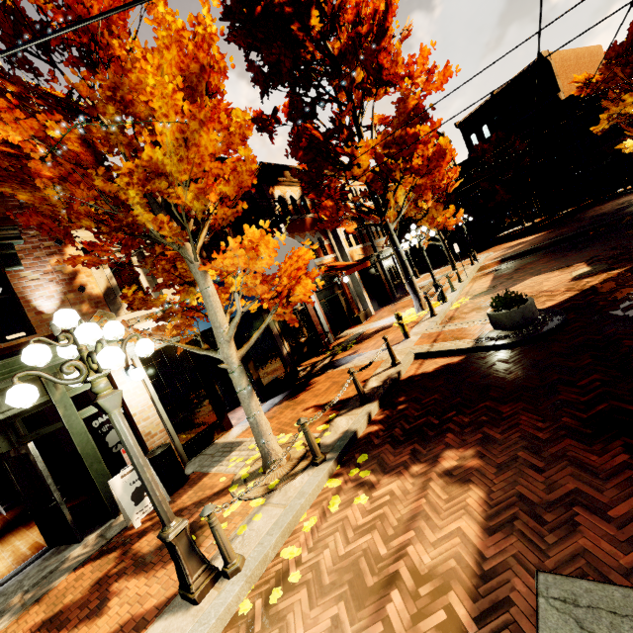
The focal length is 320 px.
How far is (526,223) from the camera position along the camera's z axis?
1436 inches

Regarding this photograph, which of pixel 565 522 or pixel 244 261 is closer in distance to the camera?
pixel 565 522

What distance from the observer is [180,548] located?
3715mm

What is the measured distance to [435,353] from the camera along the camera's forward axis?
8445mm

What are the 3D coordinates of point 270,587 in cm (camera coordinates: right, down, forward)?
(-53, 311, 364)

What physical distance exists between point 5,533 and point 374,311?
58.3 feet

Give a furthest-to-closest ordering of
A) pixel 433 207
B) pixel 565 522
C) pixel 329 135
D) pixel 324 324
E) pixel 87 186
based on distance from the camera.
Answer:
pixel 433 207, pixel 324 324, pixel 329 135, pixel 87 186, pixel 565 522

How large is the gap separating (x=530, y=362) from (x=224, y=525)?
6114mm

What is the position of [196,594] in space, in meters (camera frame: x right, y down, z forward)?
(-1.38, 3.20, 3.64)

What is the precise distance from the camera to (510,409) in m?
4.91

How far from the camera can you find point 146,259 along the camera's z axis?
5.17 metres

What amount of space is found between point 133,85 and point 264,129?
1314 cm

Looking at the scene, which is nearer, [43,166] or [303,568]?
[303,568]

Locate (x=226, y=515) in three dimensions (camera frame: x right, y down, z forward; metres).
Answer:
(-1.46, 3.21, 5.09)

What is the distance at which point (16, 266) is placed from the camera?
21.1ft

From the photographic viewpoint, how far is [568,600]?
2.38m

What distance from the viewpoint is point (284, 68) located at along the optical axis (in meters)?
11.5

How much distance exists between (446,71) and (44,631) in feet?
53.3

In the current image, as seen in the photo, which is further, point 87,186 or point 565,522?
point 87,186

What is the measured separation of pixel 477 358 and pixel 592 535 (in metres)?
4.75

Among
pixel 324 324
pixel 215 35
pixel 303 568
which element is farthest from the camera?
pixel 324 324

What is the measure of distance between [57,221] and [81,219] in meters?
0.82

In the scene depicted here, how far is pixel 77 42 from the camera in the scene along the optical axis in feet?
15.4
